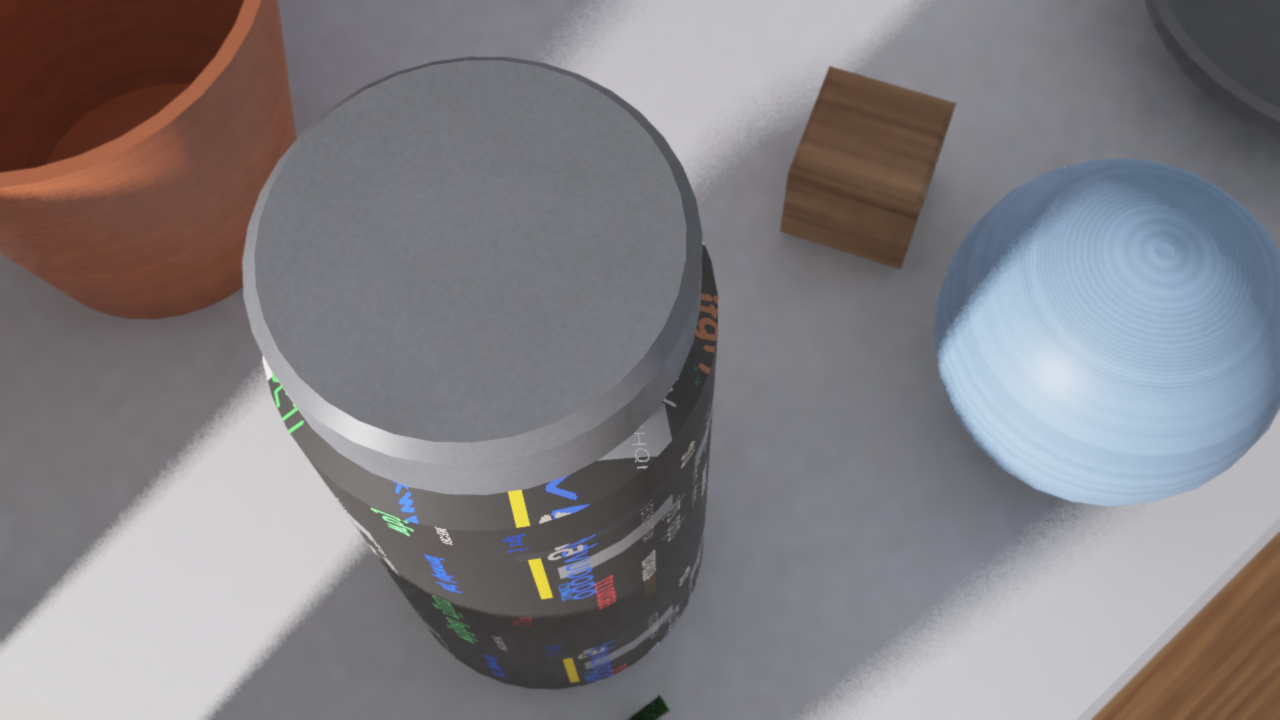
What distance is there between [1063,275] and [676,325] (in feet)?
0.35

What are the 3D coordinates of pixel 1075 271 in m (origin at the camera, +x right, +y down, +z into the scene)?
(0.076, -0.015, 0.246)

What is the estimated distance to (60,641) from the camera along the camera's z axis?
0.29 metres

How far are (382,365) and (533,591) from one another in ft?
0.18

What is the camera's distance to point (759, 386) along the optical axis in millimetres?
307

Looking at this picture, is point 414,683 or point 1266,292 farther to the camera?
point 414,683

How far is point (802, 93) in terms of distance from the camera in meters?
0.34

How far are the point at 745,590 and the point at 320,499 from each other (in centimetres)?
9.1

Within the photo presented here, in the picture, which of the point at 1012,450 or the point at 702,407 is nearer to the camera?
the point at 702,407

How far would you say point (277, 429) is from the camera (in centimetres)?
30.5

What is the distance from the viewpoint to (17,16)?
307 mm

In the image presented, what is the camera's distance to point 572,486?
0.582 feet

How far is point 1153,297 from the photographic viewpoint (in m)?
0.24

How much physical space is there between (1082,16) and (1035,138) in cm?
3.8

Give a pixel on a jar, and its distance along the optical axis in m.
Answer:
[499, 356], 0.165 m

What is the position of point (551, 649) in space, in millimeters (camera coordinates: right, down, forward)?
(-15, 50, 243)

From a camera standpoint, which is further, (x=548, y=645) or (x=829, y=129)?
(x=829, y=129)

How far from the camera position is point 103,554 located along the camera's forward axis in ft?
0.97
